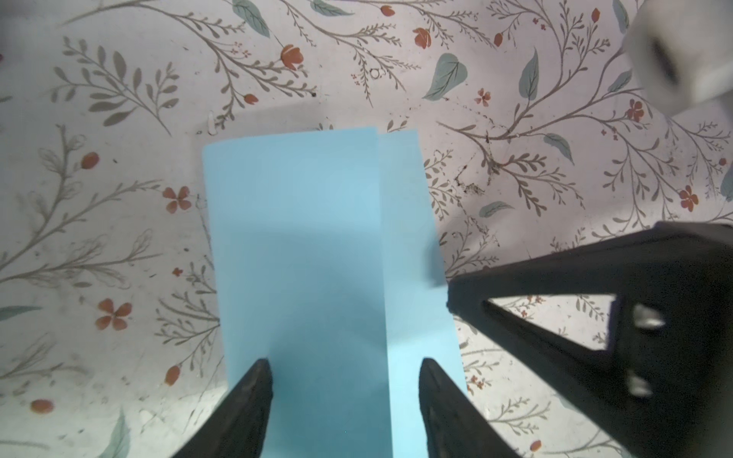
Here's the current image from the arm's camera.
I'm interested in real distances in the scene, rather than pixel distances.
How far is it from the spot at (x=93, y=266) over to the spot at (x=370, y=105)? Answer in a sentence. The spot at (x=370, y=105) lies at a distance from the spot at (x=93, y=266) of about 15.1 cm.
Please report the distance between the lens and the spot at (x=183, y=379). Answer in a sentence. The spot at (x=183, y=379) sits 11.9 cm from the camera.
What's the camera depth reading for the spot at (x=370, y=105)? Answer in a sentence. From the lens, the spot at (x=370, y=105) is about 14.2 cm away.
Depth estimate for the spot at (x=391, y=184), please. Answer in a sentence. The spot at (x=391, y=184) lies at roughly 14.2 cm from the camera.
